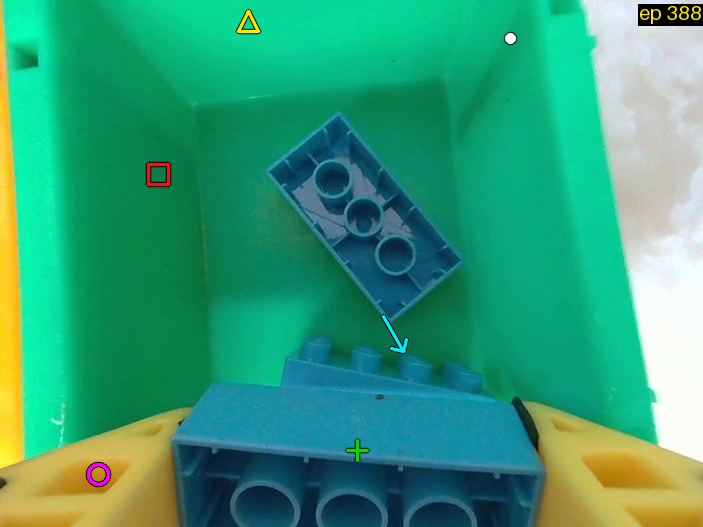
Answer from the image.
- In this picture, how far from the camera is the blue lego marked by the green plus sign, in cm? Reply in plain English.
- About 6.9 cm.
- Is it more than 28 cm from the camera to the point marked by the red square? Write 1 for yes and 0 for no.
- 0
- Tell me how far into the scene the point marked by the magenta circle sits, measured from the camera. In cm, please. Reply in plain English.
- That's 6.8 cm.
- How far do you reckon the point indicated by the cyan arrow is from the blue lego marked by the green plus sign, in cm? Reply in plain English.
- Estimated: 9.1 cm.
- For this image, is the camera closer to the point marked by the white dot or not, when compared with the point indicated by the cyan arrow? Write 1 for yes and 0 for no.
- 1
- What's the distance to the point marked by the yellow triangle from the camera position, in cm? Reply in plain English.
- That's 12.7 cm.
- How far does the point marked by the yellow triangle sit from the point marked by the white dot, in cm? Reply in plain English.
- Looks like 7.5 cm.
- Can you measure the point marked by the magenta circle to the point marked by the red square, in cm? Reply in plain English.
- Just about 9.2 cm.
